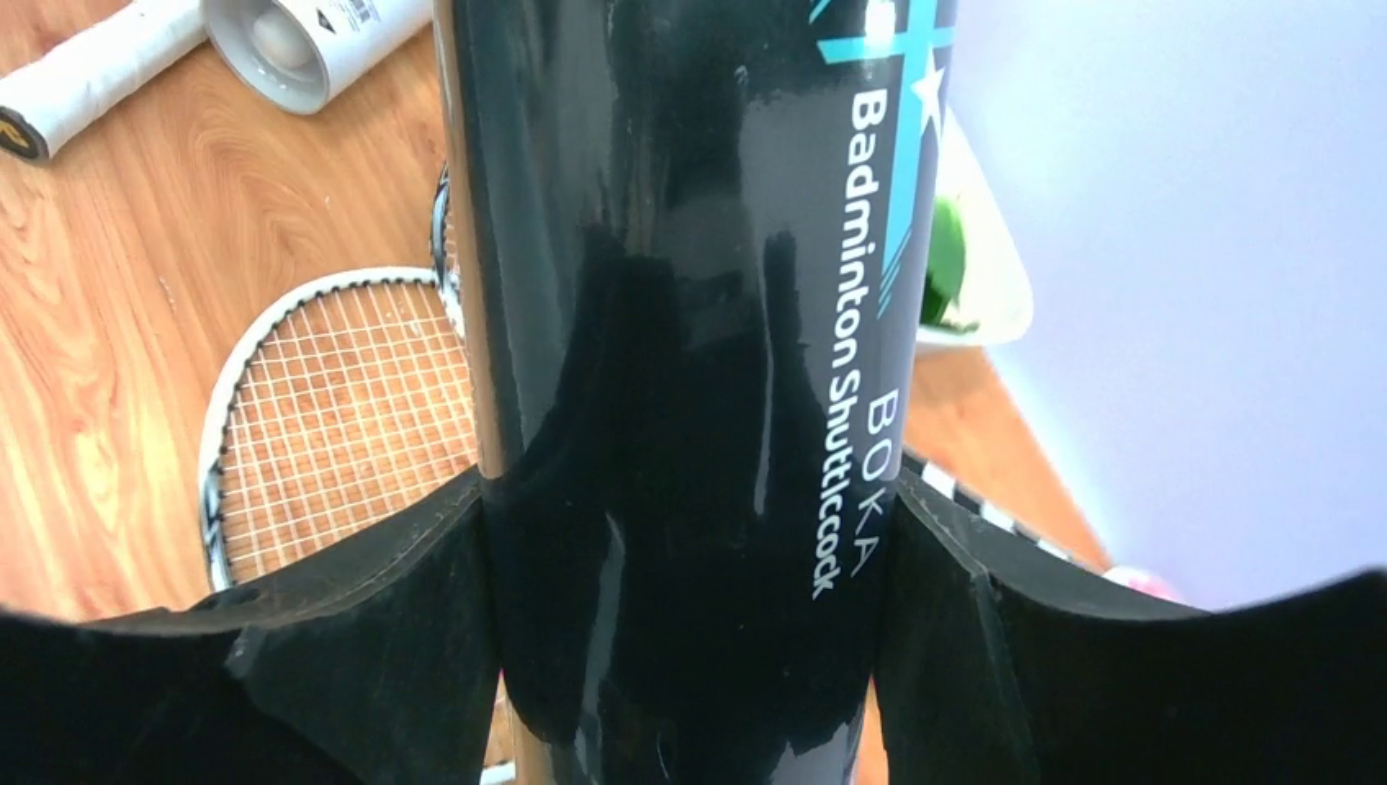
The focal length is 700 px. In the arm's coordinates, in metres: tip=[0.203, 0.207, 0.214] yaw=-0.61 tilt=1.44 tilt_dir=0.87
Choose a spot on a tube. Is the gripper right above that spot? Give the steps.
Tube: pixel (695, 138)
Spot straight below the gripper: (409, 637)
Offset right in the image ≈ -0.045 m (measured parallel to the ground, though from here the point appears right of the landing spot)
Offset up in the image ≈ -0.006 m (measured parallel to the ground, though from here the point appears above the landing spot)
Image right, in the arm's axes = (cos(yaw), sin(yaw)) = (cos(-0.61), sin(-0.61)) = (0.820, -0.573)
Image up, in the arm's axes = (-sin(yaw), cos(yaw)) = (0.573, 0.820)
Move = offset right * image right + offset up * image up = -0.045 * (0.820, -0.573) + (-0.006) * (0.573, 0.820) = (-0.040, 0.021) m
Target = tip + move = (0.203, 0.207) + (-0.040, 0.021) = (0.163, 0.228) m
Length of the move = sqrt((-0.040)^2 + 0.021^2) = 0.045 m
Lined up (within 0.02 m)? 0.045 >= 0.02, so no
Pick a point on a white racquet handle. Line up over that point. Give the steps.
White racquet handle: pixel (98, 66)
Spot straight below the gripper: (409, 637)
Offset right in the image ≈ -0.179 m
Offset up in the image ≈ 0.211 m
Image right, in the arm's axes = (cos(yaw), sin(yaw)) = (cos(-0.61), sin(-0.61)) = (0.820, -0.573)
Image up, in the arm's axes = (-sin(yaw), cos(yaw)) = (0.573, 0.820)
Move = offset right * image right + offset up * image up = -0.179 * (0.820, -0.573) + 0.211 * (0.573, 0.820) = (-0.026, 0.276) m
Target = tip + move = (0.203, 0.207) + (-0.026, 0.276) = (0.177, 0.483) m
Length of the move = sqrt((-0.026)^2 + 0.276^2) = 0.277 m
Lined up before the move (within 0.02 m)? 0.277 >= 0.02, so no
